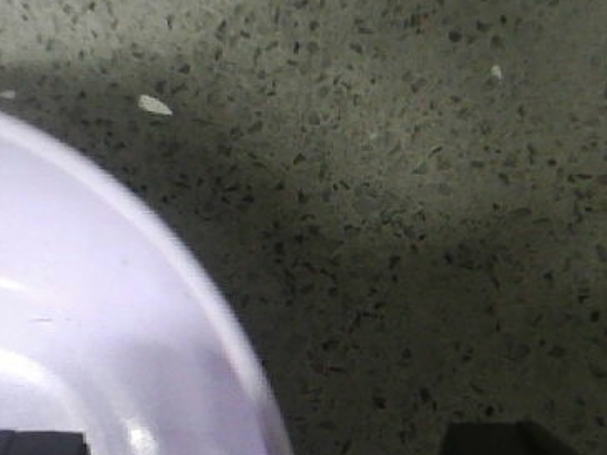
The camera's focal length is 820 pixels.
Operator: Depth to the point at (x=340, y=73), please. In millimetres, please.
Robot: 168 millimetres
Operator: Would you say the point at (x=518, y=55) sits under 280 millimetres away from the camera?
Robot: yes
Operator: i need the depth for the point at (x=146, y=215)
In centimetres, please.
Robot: 10.8 centimetres
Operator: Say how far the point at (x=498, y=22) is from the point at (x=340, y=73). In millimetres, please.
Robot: 32 millimetres
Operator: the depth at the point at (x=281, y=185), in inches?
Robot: 6.5 inches
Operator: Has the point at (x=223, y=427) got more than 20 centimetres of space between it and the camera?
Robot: no
